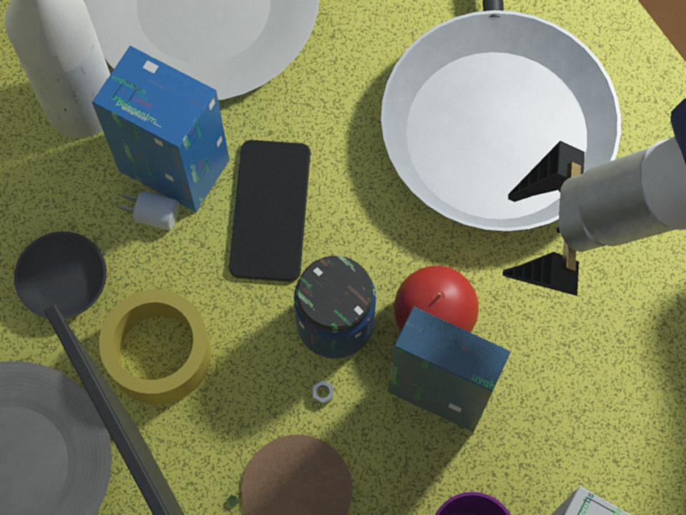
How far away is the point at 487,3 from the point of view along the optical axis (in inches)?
57.09

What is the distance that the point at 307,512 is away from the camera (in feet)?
4.35

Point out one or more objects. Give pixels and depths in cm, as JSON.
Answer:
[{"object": "nut", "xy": [323, 385], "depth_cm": 135.8}]

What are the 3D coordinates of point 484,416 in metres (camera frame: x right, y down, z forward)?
(0.136, 0.154, 1.359)

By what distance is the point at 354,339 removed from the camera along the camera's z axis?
1.32 metres

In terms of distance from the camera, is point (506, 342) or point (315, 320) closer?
point (315, 320)

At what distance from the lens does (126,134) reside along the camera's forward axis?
51.50 inches

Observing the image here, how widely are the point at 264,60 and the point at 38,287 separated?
328mm

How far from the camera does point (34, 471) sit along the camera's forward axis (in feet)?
4.38

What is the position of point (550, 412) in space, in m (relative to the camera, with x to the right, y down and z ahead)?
(0.201, 0.150, 1.360)

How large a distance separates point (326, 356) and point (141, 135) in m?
0.28

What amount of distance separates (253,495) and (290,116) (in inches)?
15.48

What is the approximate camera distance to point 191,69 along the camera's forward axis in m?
1.47

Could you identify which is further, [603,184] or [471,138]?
[471,138]

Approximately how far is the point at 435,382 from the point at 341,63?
39.8cm

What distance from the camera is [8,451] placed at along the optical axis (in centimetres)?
134.2

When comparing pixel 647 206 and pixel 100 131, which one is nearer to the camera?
pixel 647 206

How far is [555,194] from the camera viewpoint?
1.43 metres
